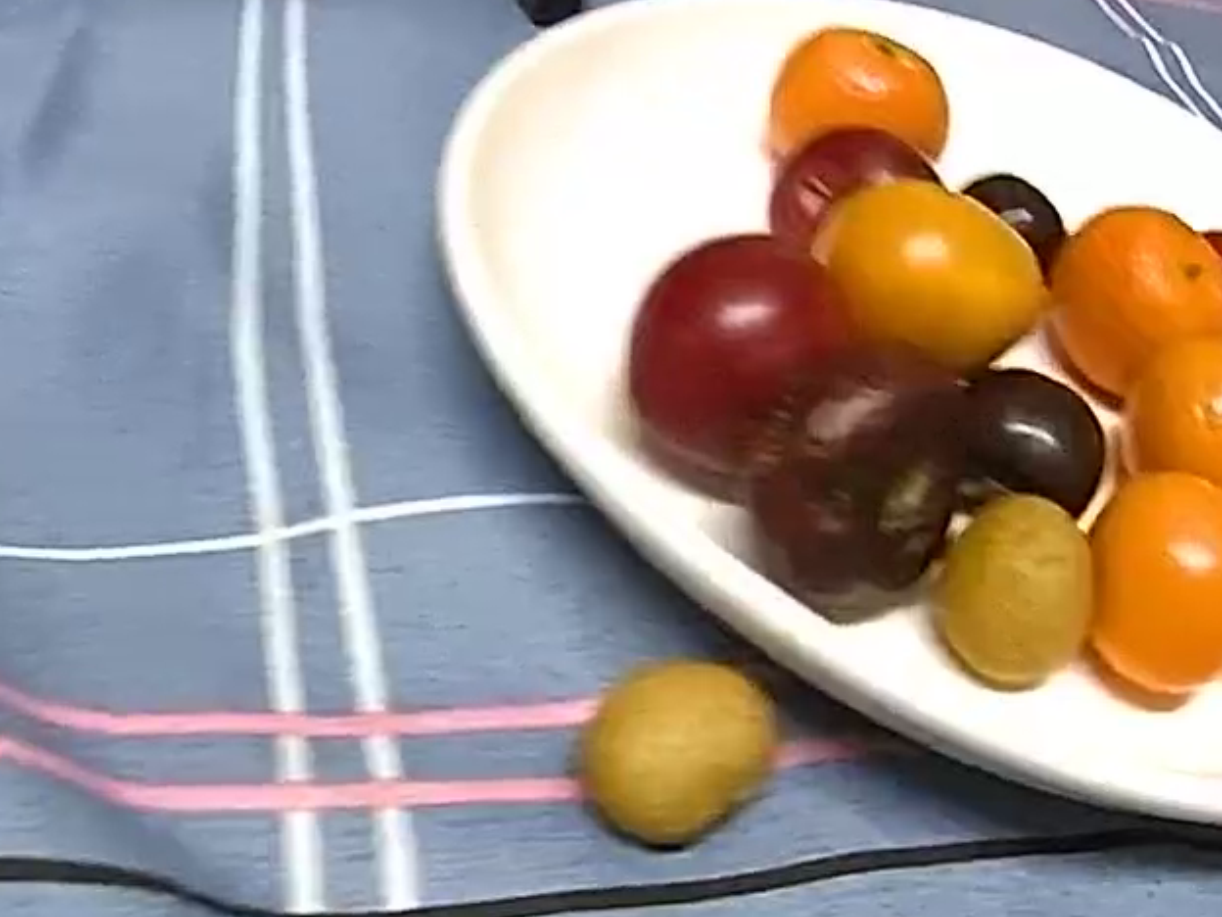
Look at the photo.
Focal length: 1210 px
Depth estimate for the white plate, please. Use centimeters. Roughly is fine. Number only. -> 26
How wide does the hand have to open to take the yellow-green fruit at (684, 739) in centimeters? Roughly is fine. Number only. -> 3
